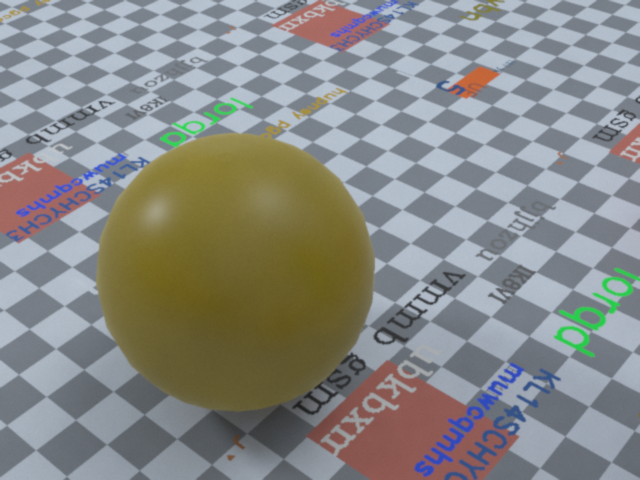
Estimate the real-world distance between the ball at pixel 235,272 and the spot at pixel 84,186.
My estimate is 149 millimetres.

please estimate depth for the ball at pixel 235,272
Roughly 206 millimetres.

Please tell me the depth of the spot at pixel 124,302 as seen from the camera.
Estimated at 216 millimetres.

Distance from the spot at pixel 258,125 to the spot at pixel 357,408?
Around 151 millimetres, point to point.

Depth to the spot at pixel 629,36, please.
418 millimetres, roughly.

